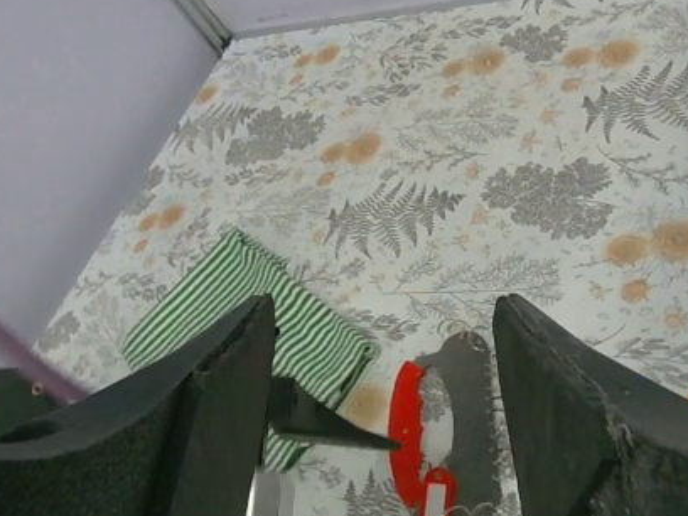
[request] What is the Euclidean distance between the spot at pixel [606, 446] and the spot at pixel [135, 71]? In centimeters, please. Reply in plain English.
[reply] A string stretched from the spot at pixel [606, 446] to the spot at pixel [135, 71] would measure 104.8 cm.
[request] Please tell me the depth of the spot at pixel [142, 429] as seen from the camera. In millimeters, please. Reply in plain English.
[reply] The estimated depth of the spot at pixel [142, 429] from the camera is 78 mm.
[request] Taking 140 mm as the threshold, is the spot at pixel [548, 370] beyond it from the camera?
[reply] No.
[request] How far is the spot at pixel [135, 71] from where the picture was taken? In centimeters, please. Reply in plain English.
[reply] The z-distance from the camera to the spot at pixel [135, 71] is 101.5 cm.
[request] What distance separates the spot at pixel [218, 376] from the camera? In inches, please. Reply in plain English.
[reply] Seen from the camera, the spot at pixel [218, 376] lies at a depth of 4.0 in.
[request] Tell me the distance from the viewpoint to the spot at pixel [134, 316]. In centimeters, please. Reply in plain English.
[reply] Looking through the camera, the spot at pixel [134, 316] is about 79.0 cm away.
